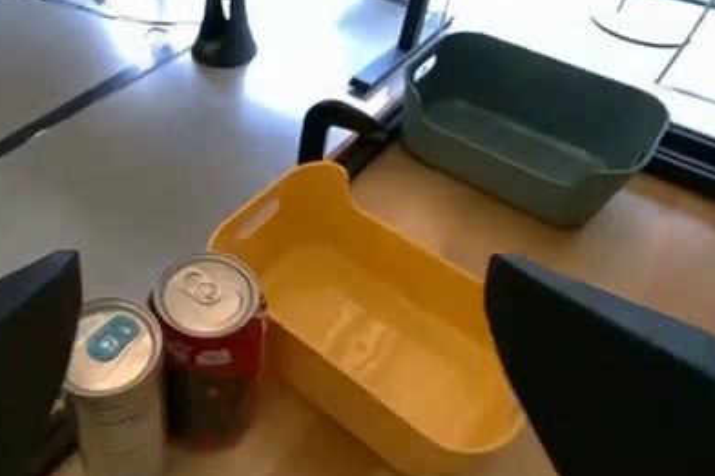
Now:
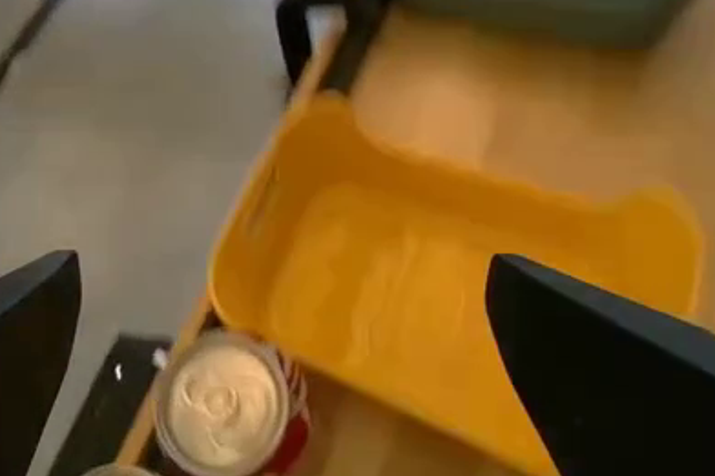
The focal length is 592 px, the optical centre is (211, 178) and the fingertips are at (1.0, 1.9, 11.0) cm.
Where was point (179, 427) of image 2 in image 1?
[168, 297]
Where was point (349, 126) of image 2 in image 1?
[343, 192]
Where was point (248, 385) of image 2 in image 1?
[230, 289]
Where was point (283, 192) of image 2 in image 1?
[277, 219]
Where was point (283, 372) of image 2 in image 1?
[258, 289]
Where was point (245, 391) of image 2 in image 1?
[226, 292]
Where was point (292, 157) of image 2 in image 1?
[292, 197]
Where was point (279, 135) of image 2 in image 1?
[291, 172]
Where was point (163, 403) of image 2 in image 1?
[163, 281]
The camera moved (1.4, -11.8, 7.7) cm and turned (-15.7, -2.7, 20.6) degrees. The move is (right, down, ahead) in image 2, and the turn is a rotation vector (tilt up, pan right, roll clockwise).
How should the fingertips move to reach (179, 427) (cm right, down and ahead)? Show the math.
In image 1: (168, 297)
Lens distortion: small
Corrected for the turn = (168, 297) rotated by (15.7, 2.7, -20.6) degrees = (211, 139)
Parallax in y = 139 - 427 = -288 px
Pixels from centre = 139 - 178 = -39 px
Depth = (focal length * move down - pixels from centre * move ahead) / parallax = (592 * (-11.8) - (-39) * 7.7) / (-288) = (-6985.6 - (-300.3)) / (-288) = -6685.3 / (-288) = 23.2 cm
Right of the camera = (x - centre x) * depth / focal length = (179 - 211) * 23.2 / 592 = -1.3 cm
Down from the camera = (y - centre y) * depth / focal length = (427 - 178) * 23.2 / 592 = 9.8 cm
From the fingertips = (right, down, depth) - fingertips = (-1.3, 9.8, 23.2) - (1.0, 1.9, 11.0) = (-2.3, 7.9, 12.2) cm
Would the fingertips close on that exact spot? no
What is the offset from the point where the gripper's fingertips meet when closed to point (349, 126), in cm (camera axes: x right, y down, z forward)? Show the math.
In image 1: (343, 192)
Lens distortion: small
Corrected for the turn = (343, 192) rotated by (15.7, 2.7, -20.6) degrees = (345, -27)
Parallax in y = -27 - 126 = -153 px
Pixels from centre = -27 - 178 = -205 px
Depth = (focal length * move down - pixels from centre * move ahead) / parallax = (592 * (-11.8) - (-205) * 7.7) / (-153) = (-6985.6 - (-1578.5)) / (-153) = -5407.1 / (-153) = 35.3 cm
Right of the camera = (x - centre x) * depth / focal length = (349 - 211) * 35.3 / 592 = 8.2 cm
Down from the camera = (y - centre y) * depth / focal length = (126 - 178) * 35.3 / 592 = -3.1 cm
From the fingertips = (right, down, depth) - fingertips = (8.2, -3.1, 35.3) - (1.0, 1.9, 11.0) = (7.2, -5.0, 24.3) cm
Would the fingertips close on that exact spot? no
